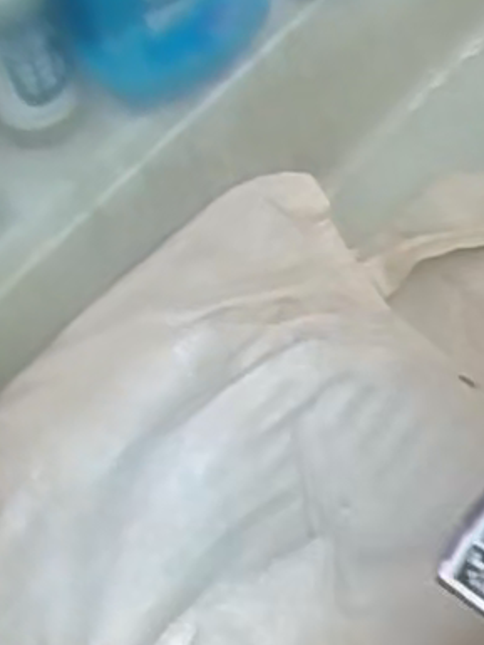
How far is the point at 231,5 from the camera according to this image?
0.591 metres

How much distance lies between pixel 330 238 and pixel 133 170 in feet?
0.566

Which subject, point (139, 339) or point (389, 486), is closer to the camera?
point (389, 486)

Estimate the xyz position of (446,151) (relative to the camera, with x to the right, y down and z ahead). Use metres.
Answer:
(0.159, -0.133, 0.857)

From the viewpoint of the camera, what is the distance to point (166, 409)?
0.645m

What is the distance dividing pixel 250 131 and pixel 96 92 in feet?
0.413

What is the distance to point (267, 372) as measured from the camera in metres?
0.627

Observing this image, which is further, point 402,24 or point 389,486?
point 402,24

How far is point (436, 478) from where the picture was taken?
56.8 centimetres

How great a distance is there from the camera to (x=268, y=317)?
65.4 centimetres

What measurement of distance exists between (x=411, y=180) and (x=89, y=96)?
0.333 metres

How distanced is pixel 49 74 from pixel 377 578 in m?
0.300

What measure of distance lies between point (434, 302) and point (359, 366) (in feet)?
0.430

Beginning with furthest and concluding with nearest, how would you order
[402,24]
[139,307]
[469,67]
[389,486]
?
[469,67] → [402,24] → [139,307] → [389,486]

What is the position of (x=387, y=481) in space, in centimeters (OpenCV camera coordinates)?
(7.5, 8.1, 57.1)

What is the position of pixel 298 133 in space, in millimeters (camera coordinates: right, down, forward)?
(38, -126, 733)

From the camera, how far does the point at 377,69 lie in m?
0.766

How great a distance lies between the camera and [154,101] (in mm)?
613

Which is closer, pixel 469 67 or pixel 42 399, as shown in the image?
pixel 42 399

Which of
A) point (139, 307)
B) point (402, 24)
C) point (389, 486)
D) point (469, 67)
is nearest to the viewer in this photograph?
point (389, 486)

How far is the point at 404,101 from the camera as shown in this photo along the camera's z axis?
2.703 feet

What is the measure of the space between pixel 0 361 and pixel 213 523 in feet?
0.471

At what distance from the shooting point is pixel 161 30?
0.567 metres
